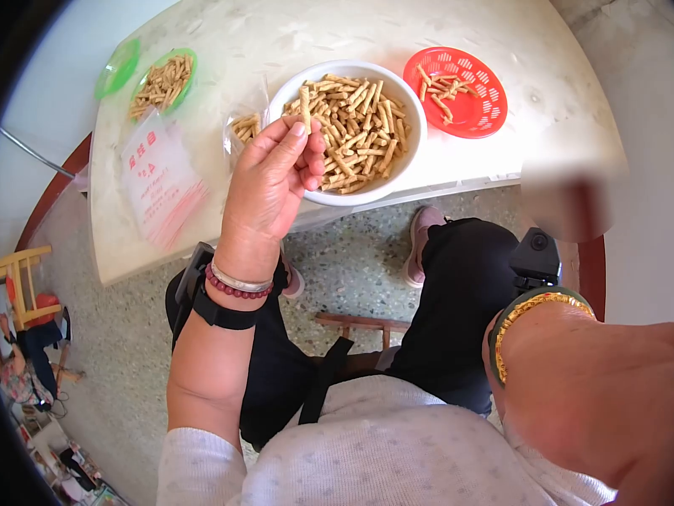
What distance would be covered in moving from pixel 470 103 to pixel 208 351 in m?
0.495

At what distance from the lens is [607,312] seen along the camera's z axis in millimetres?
597

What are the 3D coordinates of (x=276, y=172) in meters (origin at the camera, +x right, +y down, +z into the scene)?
(-0.049, -0.063, 0.195)

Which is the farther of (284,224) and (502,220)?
(502,220)

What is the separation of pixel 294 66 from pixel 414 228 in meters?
0.577

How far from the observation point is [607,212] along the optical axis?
56.7 cm

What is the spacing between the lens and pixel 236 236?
20.1 centimetres

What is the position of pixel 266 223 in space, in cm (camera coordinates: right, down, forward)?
(-5.9, -2.5, 20.9)

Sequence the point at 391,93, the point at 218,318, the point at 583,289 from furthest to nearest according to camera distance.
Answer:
the point at 583,289
the point at 391,93
the point at 218,318

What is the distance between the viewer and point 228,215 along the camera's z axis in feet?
0.657

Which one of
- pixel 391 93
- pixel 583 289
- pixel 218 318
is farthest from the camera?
pixel 583 289

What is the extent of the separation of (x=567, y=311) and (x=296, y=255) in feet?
2.487

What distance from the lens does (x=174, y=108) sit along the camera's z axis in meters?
0.323

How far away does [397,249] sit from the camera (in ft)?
2.588

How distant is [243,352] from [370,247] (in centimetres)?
58.1

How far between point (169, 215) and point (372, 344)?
70.0cm

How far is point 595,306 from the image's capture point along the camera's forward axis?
672mm

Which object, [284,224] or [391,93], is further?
[391,93]

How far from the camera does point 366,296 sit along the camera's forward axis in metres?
0.799

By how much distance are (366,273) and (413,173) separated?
486 millimetres

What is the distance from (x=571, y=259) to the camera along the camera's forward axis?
0.784 meters

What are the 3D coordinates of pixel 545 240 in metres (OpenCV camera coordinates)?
(0.123, -0.009, 0.117)

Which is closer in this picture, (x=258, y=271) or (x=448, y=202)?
(x=258, y=271)
